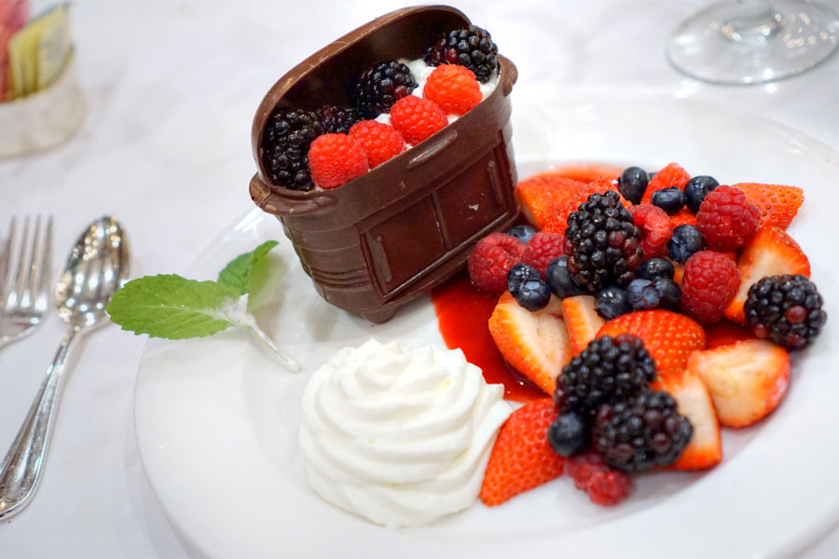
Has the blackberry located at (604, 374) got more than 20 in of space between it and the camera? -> No
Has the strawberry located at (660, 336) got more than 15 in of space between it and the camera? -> No
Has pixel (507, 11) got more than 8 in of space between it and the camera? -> Yes
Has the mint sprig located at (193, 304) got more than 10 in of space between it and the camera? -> Yes
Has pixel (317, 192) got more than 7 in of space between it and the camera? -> Yes
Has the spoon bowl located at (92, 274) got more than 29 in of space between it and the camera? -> No
